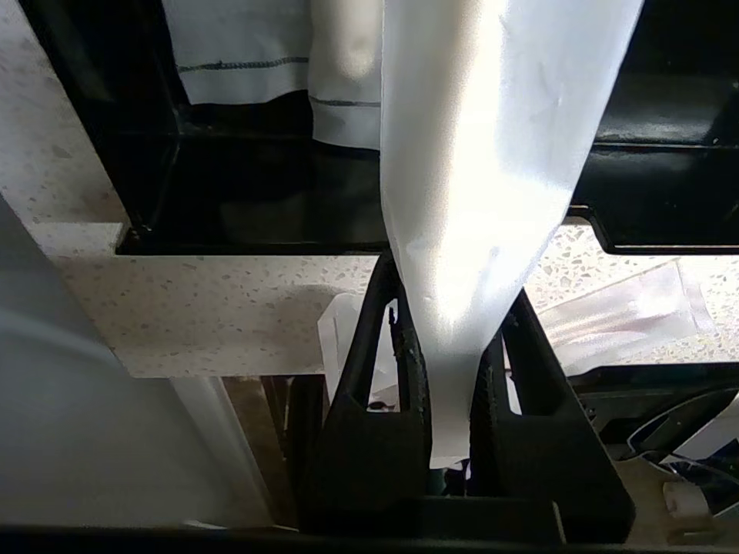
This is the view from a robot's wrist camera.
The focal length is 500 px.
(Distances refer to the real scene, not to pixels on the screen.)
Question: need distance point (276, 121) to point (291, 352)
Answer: The actual distance between point (276, 121) and point (291, 352) is close to 14.7 centimeters.

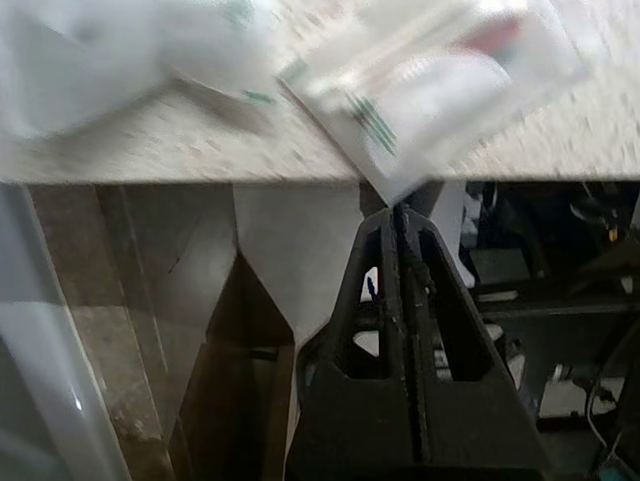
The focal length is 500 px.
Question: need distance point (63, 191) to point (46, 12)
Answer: The actual distance between point (63, 191) and point (46, 12) is close to 36.4 centimeters.

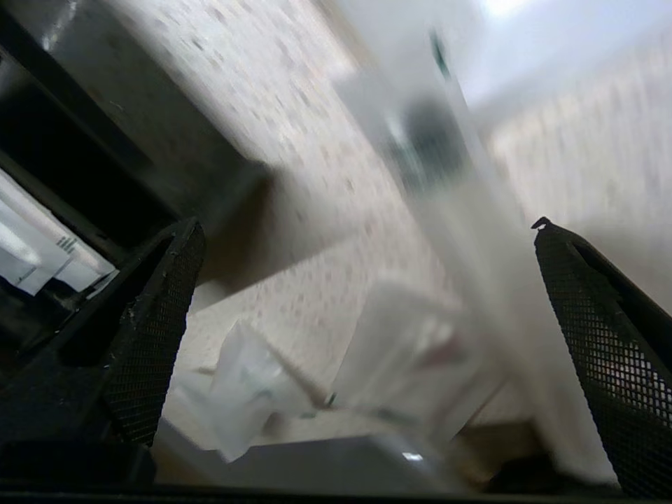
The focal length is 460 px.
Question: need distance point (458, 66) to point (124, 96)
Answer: The actual distance between point (458, 66) and point (124, 96) is close to 12.4 centimeters.

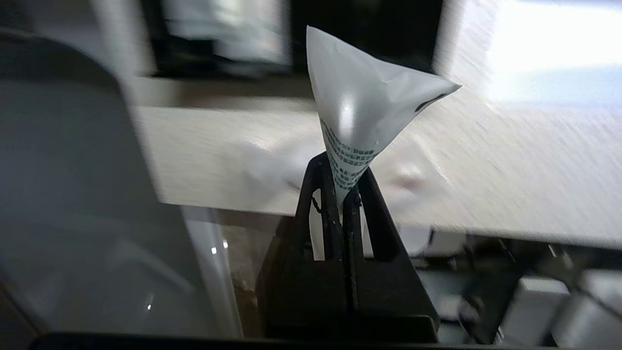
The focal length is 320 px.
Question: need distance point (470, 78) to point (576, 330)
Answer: The actual distance between point (470, 78) and point (576, 330) is close to 37.9 centimeters.

